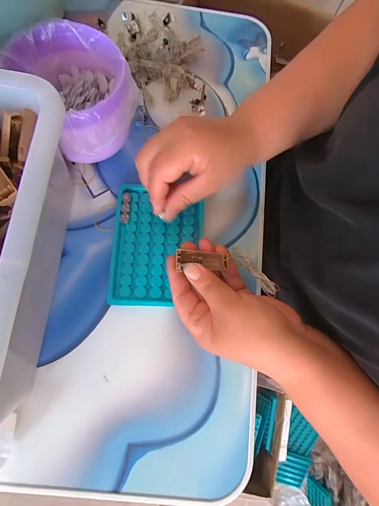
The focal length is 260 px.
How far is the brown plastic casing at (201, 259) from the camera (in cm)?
25.2
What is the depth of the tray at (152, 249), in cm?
28.2
